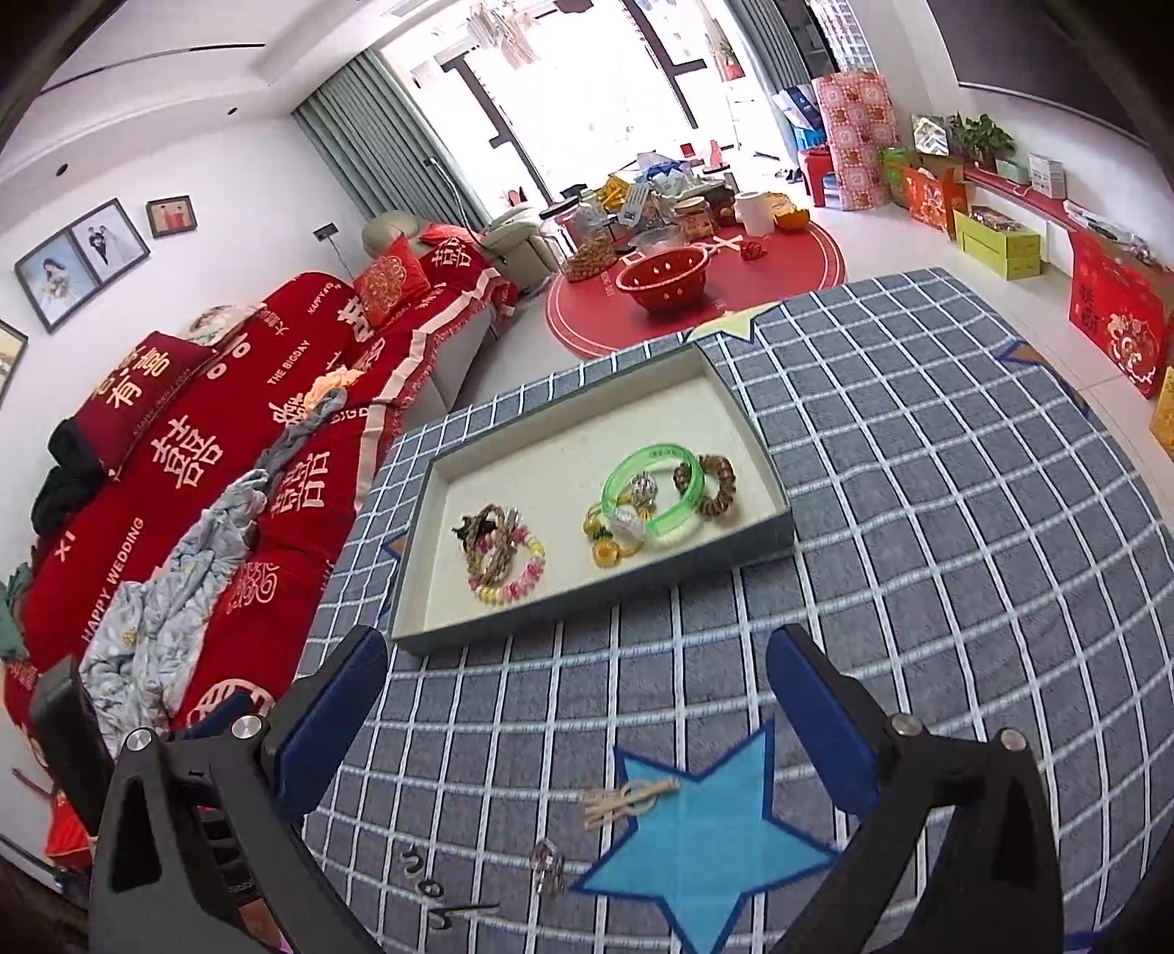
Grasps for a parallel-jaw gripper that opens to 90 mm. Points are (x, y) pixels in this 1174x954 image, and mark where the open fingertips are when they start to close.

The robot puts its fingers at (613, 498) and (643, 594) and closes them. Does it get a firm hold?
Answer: No

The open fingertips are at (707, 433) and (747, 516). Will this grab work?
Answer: No

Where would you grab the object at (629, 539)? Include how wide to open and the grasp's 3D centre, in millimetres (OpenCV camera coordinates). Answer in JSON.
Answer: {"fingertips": [[657, 505], [761, 504]], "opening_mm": 73, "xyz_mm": [88, 2, 289]}

